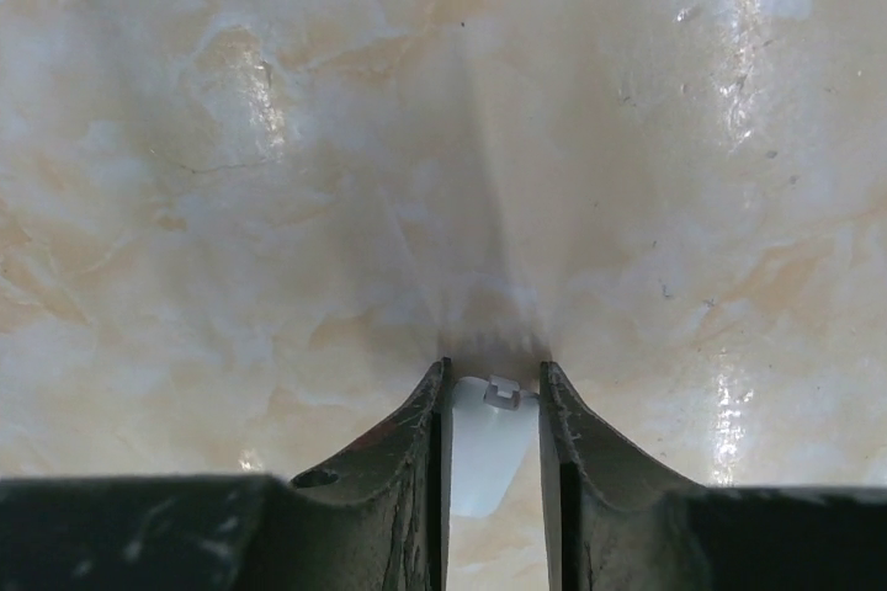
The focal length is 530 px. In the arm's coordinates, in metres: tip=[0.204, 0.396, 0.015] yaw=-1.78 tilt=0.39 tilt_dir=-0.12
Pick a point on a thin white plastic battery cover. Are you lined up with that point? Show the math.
Thin white plastic battery cover: at (493, 431)
Where the gripper would land: (500, 370)
Gap right in the image ≈ -0.001 m
Gap up in the image ≈ -0.020 m
Image right, in the arm's axes = (cos(yaw), sin(yaw)) = (cos(-1.78), sin(-1.78)) = (-0.208, -0.978)
Image up, in the arm's axes = (-sin(yaw), cos(yaw)) = (0.978, -0.208)
Move = gap right × image right + gap up × image up = -0.001 × (-0.208, -0.978) + (-0.020) × (0.978, -0.208) = (-0.019, 0.005) m
Goal = tip + move = (0.204, 0.396) + (-0.019, 0.005) = (0.185, 0.401) m
Distance to move = √((-0.019)² + 0.005²) = 0.01965 m
Lined up (within 0.02 m)? 0.01965 < 0.02, so yes
